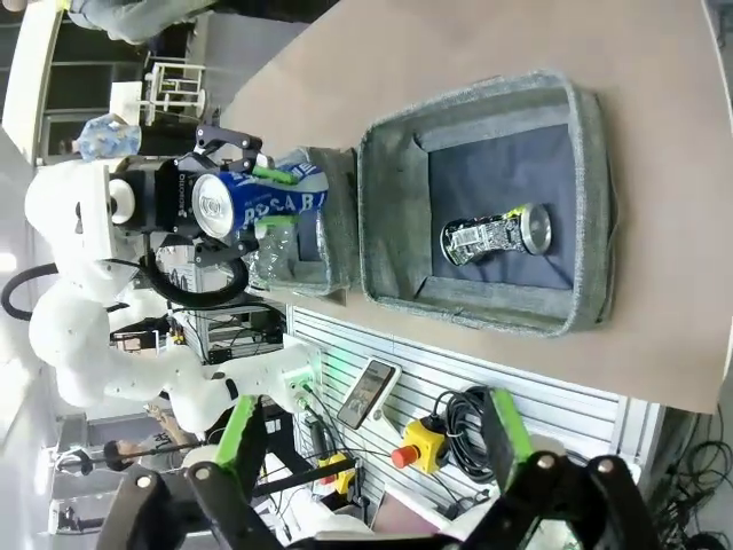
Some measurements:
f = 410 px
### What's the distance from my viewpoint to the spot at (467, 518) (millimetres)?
421 mm

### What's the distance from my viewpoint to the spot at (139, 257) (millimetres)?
377 mm

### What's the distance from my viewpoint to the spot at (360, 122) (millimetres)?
629 mm

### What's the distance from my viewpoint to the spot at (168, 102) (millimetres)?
4022 mm

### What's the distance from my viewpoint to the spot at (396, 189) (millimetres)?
534 mm

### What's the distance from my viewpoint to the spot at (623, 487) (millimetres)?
79 mm

